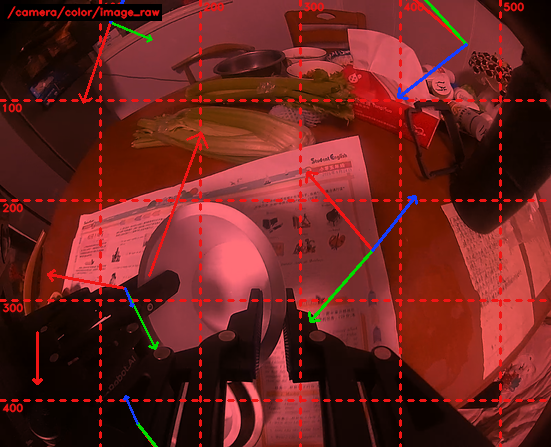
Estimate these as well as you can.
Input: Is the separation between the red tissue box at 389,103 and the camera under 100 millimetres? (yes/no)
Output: no
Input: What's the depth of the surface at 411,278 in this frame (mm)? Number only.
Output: 198
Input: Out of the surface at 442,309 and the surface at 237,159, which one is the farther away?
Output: surface at 237,159
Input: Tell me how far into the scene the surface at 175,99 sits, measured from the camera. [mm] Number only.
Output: 449
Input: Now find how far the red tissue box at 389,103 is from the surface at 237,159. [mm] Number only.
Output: 245
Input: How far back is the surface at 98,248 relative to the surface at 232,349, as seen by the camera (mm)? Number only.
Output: 209
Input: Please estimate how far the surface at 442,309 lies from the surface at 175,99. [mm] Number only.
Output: 722
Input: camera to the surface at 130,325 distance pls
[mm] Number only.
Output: 84
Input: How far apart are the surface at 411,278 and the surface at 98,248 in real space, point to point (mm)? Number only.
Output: 477
